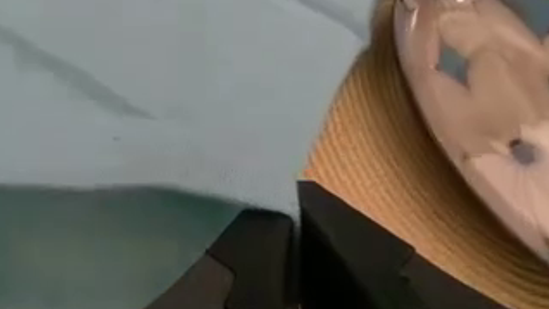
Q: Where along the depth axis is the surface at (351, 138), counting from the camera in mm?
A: Roughly 246 mm from the viewpoint.
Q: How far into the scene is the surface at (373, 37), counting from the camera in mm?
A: Roughly 286 mm.
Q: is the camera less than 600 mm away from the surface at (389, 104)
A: Yep.
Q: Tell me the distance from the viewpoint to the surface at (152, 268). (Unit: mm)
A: About 173 mm.
